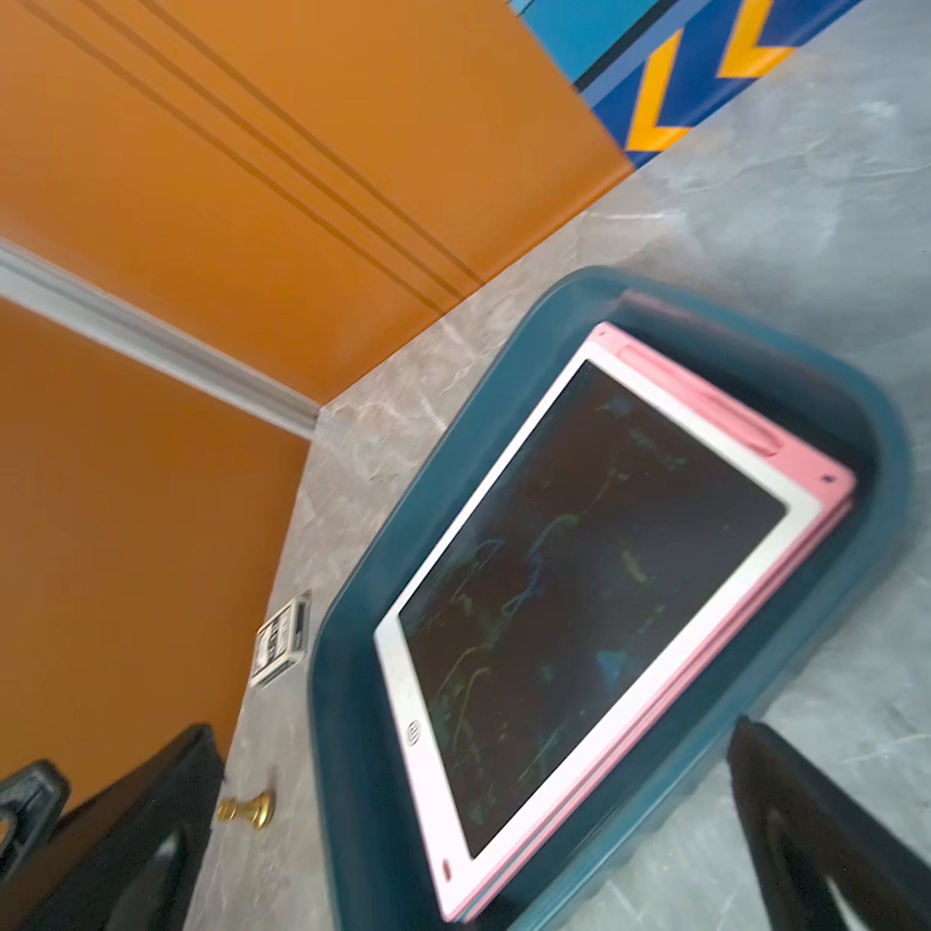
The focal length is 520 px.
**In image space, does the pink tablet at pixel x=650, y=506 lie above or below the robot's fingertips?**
Above.

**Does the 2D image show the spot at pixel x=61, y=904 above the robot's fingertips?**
No.

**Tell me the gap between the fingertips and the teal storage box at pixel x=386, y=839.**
Approx. 0.295 m.

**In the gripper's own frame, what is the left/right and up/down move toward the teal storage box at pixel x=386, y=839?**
Left by 0.058 m and down by 0.258 m.

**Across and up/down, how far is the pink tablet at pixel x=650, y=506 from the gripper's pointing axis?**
Right by 0.090 m and down by 0.058 m.

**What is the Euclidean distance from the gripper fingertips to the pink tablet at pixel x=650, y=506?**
Approx. 0.204 m.

